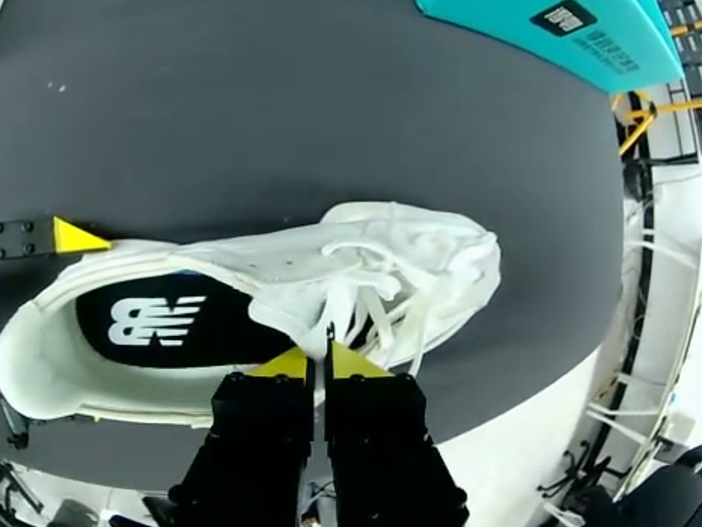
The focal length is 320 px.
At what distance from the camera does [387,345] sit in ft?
0.545

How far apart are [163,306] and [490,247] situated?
7.72 inches

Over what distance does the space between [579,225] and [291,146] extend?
0.341 metres

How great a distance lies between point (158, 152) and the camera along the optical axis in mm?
166

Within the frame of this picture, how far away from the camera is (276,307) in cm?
12.1

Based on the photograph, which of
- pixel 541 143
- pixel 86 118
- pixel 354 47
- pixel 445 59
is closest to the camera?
pixel 86 118

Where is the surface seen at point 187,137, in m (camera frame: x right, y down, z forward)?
(-0.103, -0.078, 0.171)

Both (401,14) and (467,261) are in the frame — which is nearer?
(467,261)

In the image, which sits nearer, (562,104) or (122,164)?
(122,164)

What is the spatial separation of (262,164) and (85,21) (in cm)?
19.6

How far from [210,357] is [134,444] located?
13.6cm

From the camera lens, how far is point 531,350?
308mm

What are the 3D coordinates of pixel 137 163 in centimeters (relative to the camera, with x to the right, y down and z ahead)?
(-13.5, -6.1, 16.2)

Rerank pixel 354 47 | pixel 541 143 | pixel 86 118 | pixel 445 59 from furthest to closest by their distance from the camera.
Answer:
pixel 541 143
pixel 445 59
pixel 354 47
pixel 86 118

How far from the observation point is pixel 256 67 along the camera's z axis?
0.178 meters

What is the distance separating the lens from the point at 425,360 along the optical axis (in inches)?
10.04

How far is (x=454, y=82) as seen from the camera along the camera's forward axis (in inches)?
9.03

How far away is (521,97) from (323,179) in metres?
0.231

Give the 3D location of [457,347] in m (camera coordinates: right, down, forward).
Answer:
(0.094, 0.075, 0.265)

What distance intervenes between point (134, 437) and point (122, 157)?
214 millimetres

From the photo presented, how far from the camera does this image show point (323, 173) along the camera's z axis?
204 millimetres

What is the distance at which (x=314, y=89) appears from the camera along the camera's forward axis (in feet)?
0.634
